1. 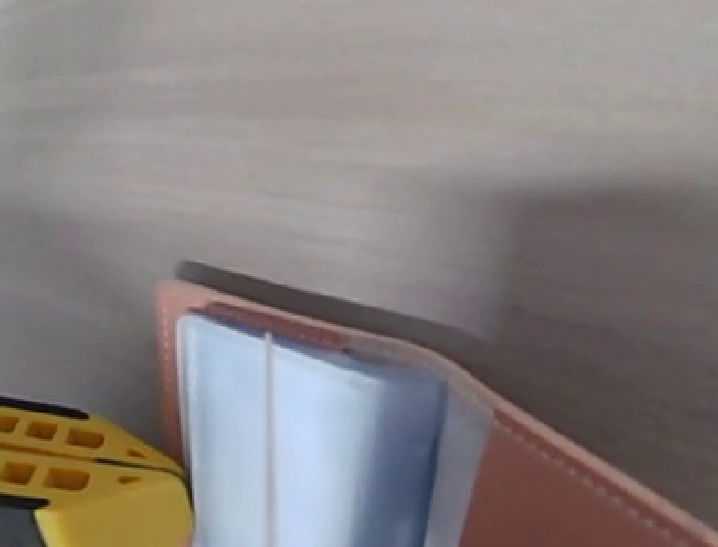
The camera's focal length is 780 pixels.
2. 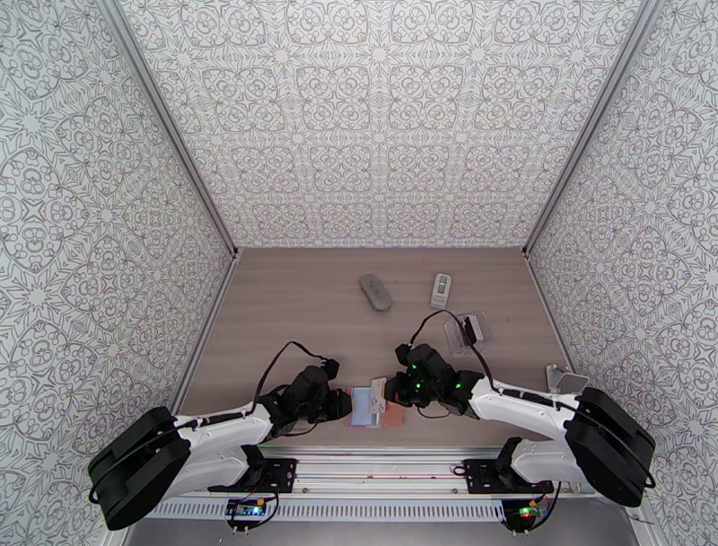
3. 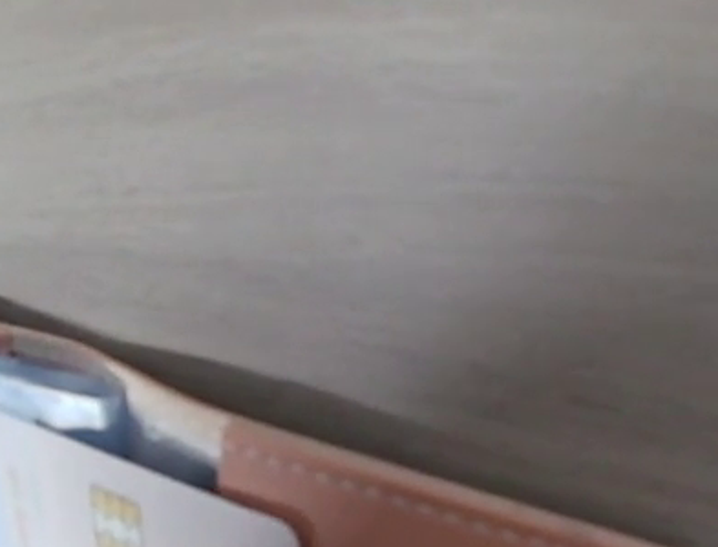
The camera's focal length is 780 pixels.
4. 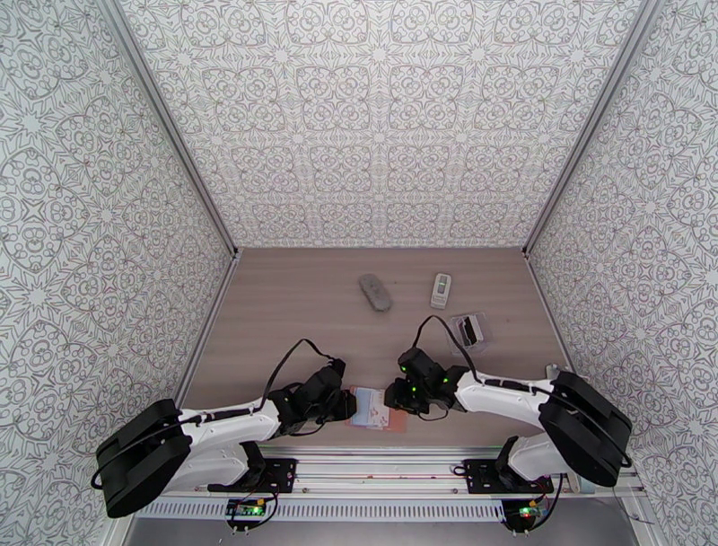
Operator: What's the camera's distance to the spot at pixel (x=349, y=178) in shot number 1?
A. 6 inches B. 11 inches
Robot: A.
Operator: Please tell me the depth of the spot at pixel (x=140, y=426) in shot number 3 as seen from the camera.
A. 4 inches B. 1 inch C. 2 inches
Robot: A.
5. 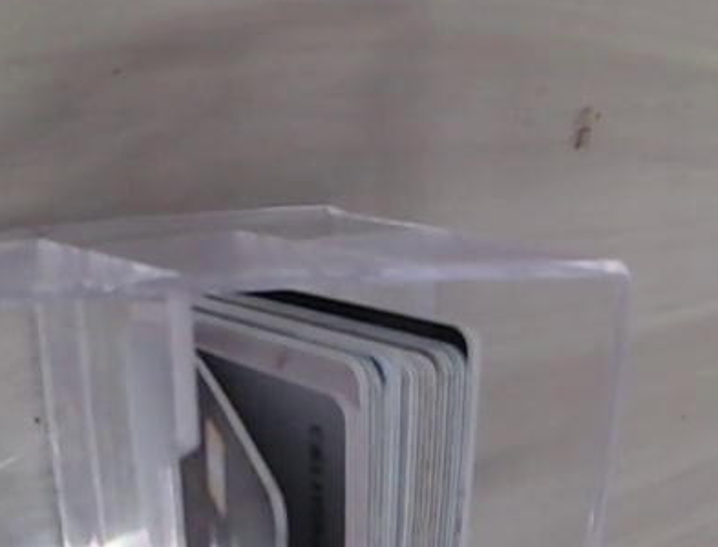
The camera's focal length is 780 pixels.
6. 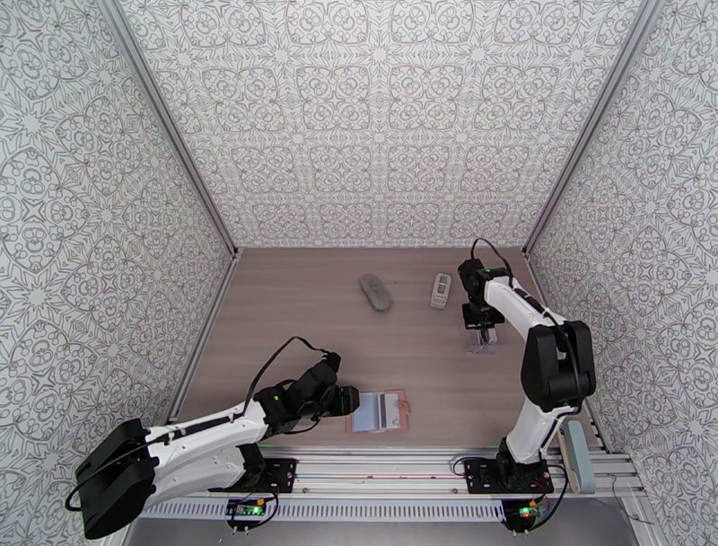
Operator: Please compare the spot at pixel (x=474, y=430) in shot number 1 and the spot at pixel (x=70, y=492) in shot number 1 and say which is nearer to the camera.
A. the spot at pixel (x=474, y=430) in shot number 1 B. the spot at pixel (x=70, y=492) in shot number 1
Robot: A.
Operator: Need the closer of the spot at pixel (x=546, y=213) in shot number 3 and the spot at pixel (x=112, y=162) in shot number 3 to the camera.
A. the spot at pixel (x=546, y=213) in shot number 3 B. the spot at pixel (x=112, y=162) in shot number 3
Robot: A.
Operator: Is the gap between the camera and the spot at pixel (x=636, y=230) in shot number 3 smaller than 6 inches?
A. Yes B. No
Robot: A.
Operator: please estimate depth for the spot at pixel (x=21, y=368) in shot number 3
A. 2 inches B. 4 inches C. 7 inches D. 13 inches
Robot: B.
